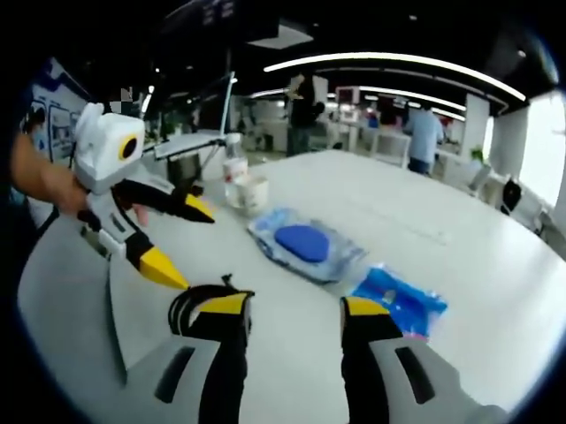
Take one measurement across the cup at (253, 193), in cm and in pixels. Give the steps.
Physical size ≈ 6.4 cm
Opposite edges: (238, 197), (267, 191)
Size in the image = √((267 - 238)² + (197 - 191)²) = 30 px
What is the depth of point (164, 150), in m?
0.507
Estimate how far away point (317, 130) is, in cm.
281.3
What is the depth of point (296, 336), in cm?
18.7
